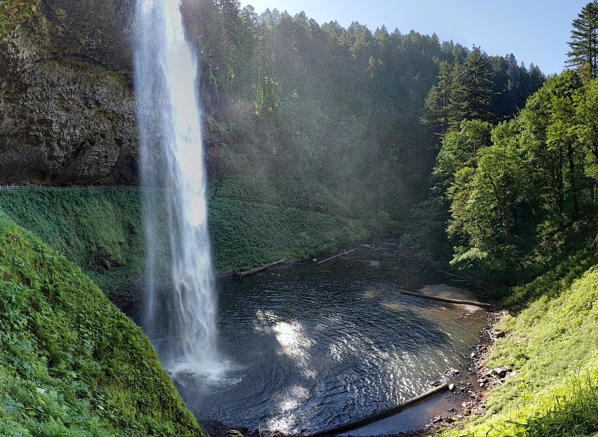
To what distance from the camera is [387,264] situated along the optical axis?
2816 cm

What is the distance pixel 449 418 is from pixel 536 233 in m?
14.6

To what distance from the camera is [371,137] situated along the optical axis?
160 ft

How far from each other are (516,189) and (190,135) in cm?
1649

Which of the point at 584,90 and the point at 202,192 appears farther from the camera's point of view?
the point at 202,192

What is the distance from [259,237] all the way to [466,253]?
13034 mm

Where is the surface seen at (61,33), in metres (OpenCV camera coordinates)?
(-7.76, -6.17, 18.12)

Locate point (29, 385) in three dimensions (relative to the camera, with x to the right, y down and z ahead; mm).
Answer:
(-3393, 2097, 7381)

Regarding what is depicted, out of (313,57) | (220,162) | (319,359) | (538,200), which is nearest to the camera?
(319,359)

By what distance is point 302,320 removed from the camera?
18.9 m

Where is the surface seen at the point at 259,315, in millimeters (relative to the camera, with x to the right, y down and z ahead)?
(-1312, 3423, 19965)

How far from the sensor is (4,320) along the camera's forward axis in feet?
29.5

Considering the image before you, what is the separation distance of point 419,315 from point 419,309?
758mm

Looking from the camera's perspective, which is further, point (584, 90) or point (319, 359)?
point (584, 90)

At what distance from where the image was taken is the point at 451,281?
77.9 ft

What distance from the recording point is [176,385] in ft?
44.4

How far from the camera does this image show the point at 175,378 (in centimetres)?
1460

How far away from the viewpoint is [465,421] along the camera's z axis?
11.0 meters

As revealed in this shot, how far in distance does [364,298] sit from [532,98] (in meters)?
13.1

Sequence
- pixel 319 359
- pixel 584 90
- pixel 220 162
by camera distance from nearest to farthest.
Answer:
pixel 319 359
pixel 584 90
pixel 220 162

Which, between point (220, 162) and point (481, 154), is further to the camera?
point (220, 162)

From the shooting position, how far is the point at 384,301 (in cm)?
2094

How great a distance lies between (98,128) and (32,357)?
15394 millimetres
